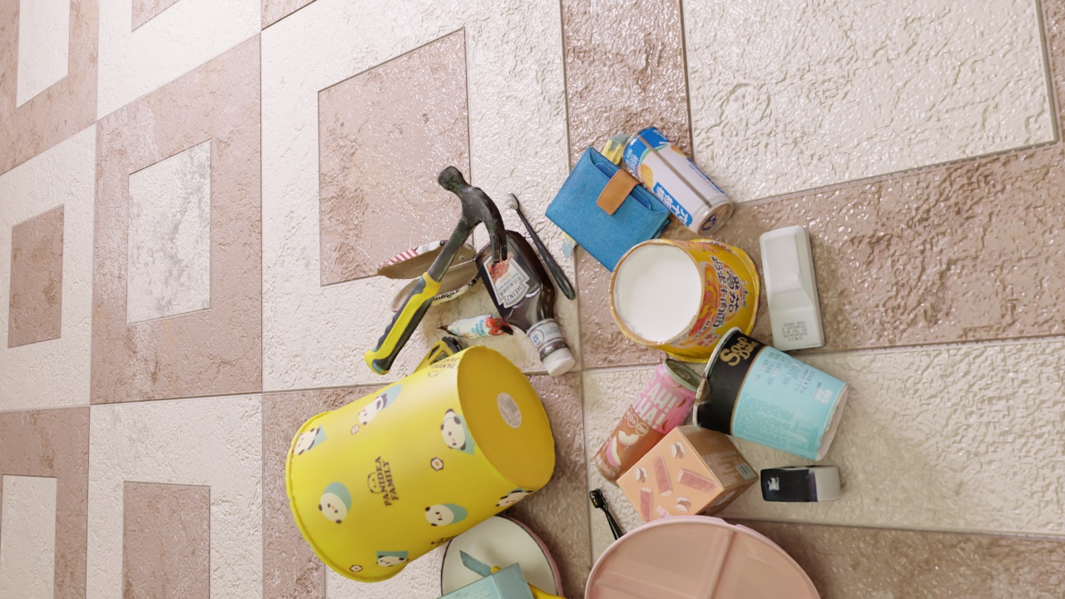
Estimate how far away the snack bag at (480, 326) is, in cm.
101.3
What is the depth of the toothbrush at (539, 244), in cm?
97.8
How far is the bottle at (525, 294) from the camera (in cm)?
96.3
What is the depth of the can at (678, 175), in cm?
84.3
